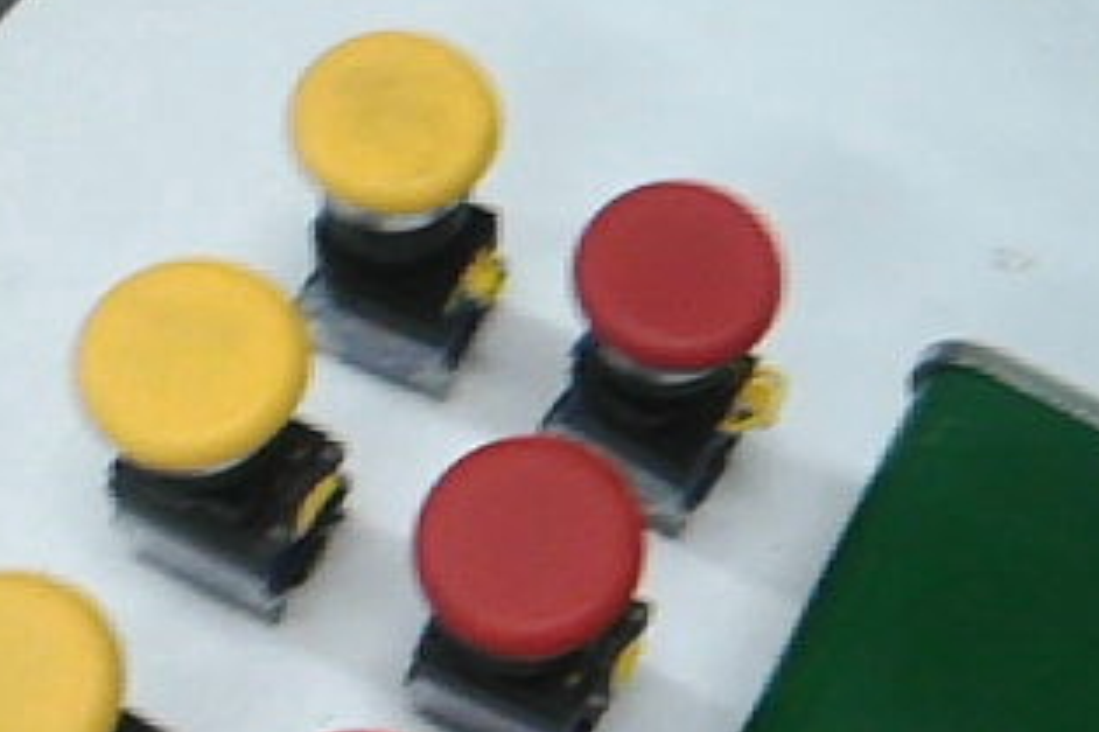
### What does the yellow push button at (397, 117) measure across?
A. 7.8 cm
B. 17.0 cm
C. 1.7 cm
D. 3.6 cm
D

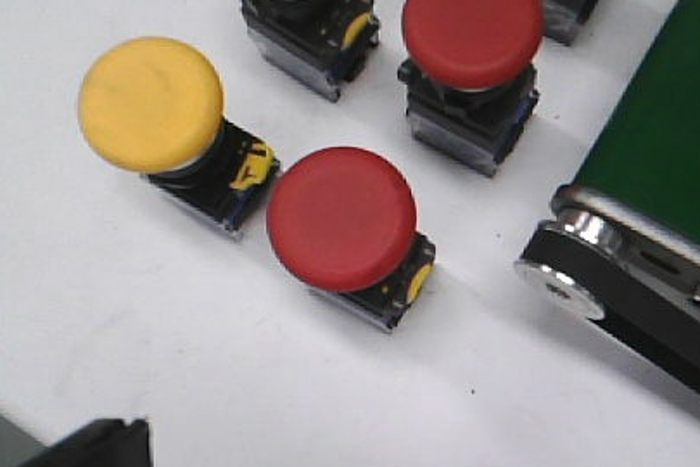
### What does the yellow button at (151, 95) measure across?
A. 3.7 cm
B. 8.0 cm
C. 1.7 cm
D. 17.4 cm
A

